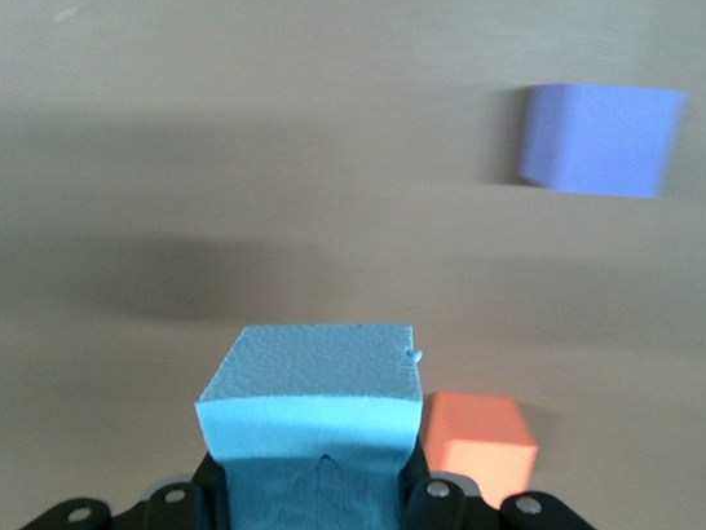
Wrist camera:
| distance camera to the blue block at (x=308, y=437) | 13 cm. |
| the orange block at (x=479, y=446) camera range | 35 cm. |
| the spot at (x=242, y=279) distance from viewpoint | 37 cm. |
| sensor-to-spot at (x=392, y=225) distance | 35 cm. |
